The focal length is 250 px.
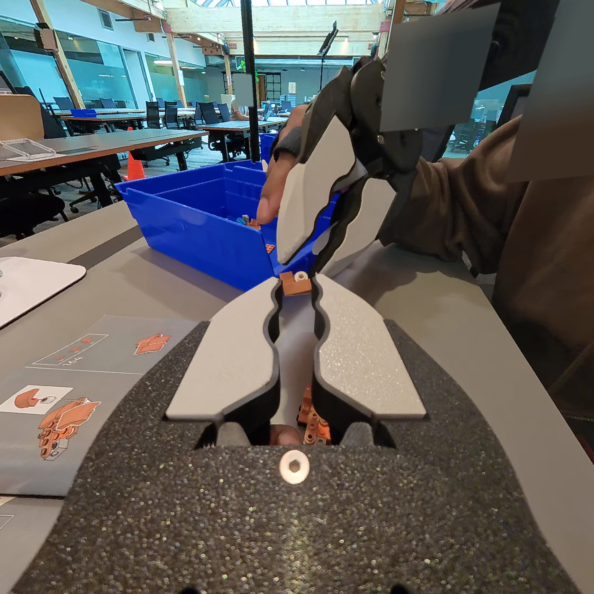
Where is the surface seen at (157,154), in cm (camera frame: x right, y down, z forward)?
(-123.9, -125.8, 220.6)

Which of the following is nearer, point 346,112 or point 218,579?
point 218,579

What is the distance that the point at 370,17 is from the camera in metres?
4.913

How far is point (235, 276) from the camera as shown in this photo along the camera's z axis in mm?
320

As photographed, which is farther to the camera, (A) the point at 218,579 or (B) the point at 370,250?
(B) the point at 370,250

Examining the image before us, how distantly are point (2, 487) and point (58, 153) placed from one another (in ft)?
6.794

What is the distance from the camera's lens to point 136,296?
1.056 feet

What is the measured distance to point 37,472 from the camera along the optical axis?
0.146m

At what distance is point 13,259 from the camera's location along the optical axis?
37.7cm

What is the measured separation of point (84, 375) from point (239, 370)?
19.7cm

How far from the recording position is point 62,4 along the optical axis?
4752 mm

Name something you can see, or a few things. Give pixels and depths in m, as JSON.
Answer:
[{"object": "grey bench", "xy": [418, 321], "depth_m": 0.299}, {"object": "white round stud", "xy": [300, 275], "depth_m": 0.145}]

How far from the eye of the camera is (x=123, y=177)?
3.758 m

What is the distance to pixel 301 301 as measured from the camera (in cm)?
32.3

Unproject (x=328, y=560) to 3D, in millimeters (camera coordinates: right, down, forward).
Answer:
(5, 41, 39)

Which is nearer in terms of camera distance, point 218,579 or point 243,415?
point 218,579

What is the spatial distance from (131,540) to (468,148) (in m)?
4.251
